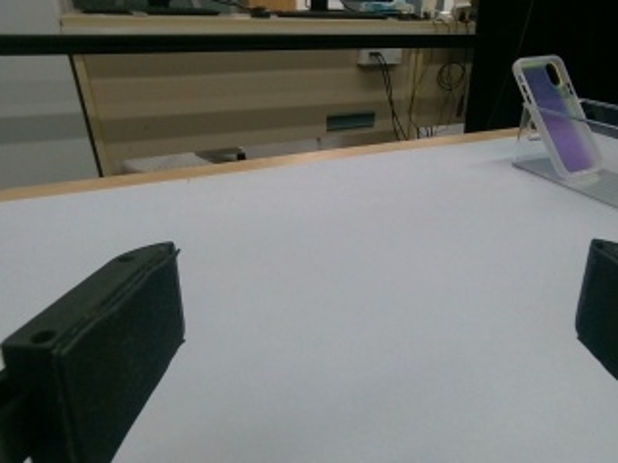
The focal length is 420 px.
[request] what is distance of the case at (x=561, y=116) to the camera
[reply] 17.1in
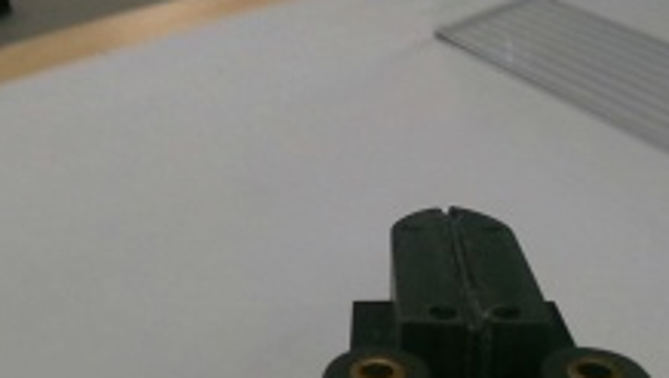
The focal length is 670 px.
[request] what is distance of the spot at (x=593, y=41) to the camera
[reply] 14.2in
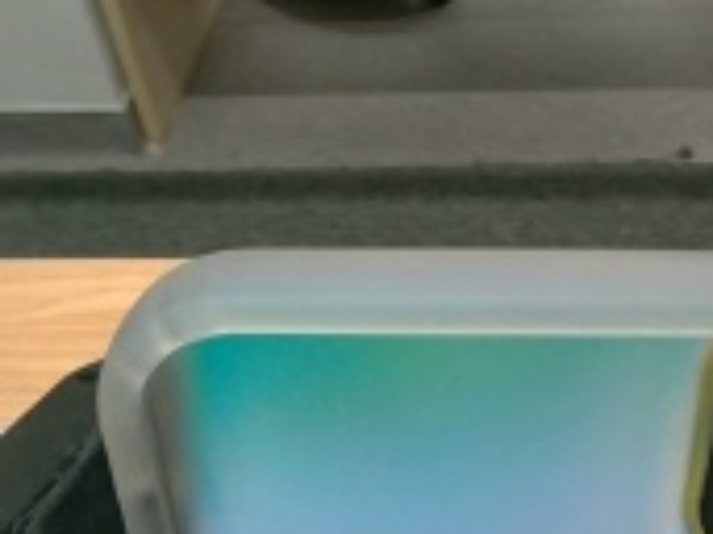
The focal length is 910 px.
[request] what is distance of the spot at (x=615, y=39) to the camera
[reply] 64.0in
